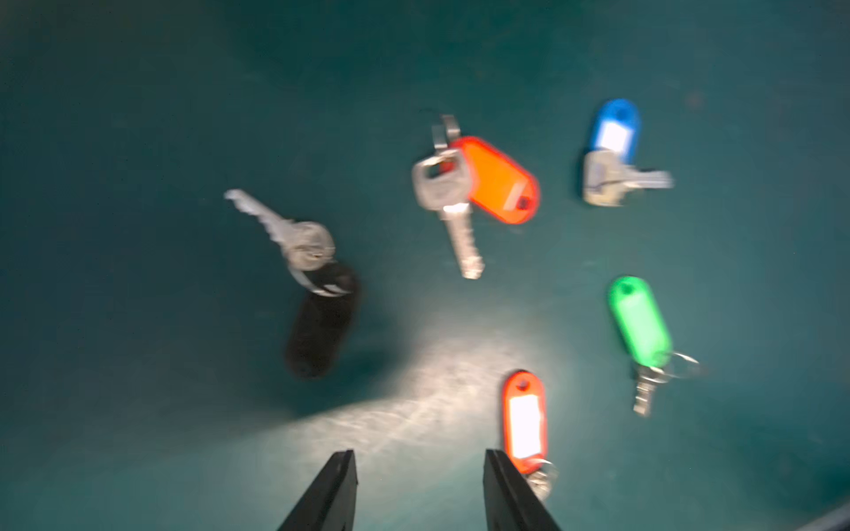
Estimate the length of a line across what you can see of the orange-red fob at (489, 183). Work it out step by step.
Actual span ~ 2.5 cm
Endpoints: (475, 204), (508, 156)
Span in the image = sqrt((508 - 475)**2 + (204 - 156)**2) = 58 px
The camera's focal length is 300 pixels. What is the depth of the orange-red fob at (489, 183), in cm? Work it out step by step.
Distance = focal length * actual span / span in the image = 300 * 2.5 / 58 = 12.9 cm
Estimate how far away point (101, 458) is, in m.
0.11
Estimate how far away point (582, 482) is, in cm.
16.7
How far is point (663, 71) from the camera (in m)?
0.15
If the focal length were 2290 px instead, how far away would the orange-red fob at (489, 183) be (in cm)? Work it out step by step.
Distance = focal length * actual span / span in the image = 2290 * 2.5 / 58 = 98.7 cm
